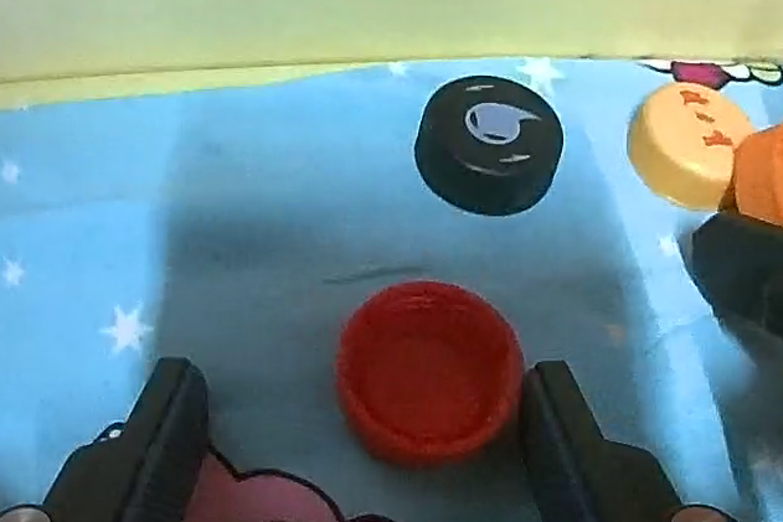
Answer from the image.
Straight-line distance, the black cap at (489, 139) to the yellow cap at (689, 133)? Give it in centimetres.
about 4.7 centimetres
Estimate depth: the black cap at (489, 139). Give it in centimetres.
about 15.2 centimetres
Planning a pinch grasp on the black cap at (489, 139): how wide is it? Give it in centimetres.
about 2.9 centimetres
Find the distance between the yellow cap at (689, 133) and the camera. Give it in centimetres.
about 15.9 centimetres
